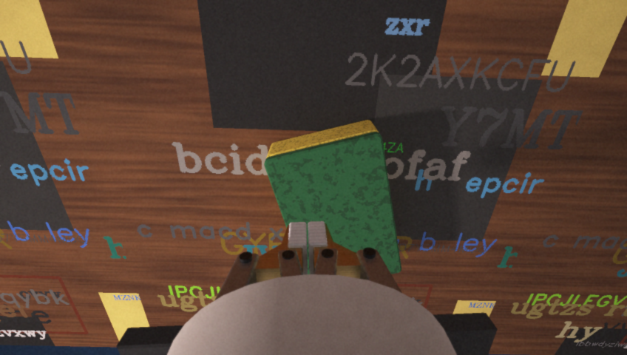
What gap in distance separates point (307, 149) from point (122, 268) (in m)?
0.19

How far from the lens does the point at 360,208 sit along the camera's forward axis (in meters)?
0.16

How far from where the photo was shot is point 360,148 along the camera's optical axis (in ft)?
0.48

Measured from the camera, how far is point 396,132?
17.4cm

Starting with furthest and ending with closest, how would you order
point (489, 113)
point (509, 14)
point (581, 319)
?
point (581, 319), point (489, 113), point (509, 14)

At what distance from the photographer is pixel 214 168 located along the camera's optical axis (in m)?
0.18

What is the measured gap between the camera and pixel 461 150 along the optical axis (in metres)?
0.18

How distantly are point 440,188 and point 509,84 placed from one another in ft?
0.24

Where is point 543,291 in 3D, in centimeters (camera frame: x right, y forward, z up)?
(19.1, 23.5, -9.4)

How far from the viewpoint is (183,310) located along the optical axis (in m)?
0.24

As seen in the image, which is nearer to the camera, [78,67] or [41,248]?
[78,67]

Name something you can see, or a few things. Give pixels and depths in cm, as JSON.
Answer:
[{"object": "sponge", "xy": [338, 187], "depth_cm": 15.7}]

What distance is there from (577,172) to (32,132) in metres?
0.35

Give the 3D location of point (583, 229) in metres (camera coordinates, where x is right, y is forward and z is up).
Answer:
(0.198, 0.207, -0.038)

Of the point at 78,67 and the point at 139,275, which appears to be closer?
the point at 78,67

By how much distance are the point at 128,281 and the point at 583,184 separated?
1.128ft

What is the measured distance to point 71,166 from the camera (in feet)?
0.60

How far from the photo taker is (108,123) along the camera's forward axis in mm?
171
